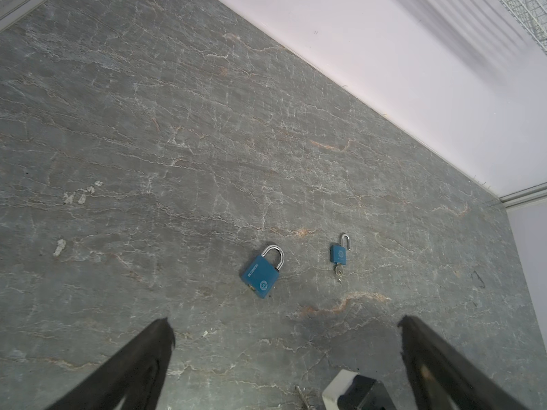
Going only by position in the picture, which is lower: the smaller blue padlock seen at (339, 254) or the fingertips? the fingertips
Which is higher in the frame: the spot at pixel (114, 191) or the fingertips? the spot at pixel (114, 191)
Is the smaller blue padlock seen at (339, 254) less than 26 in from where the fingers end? yes
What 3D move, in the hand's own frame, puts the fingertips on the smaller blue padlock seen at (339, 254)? right: 3.6 in, down: 5.3 in and forward: 8.6 in
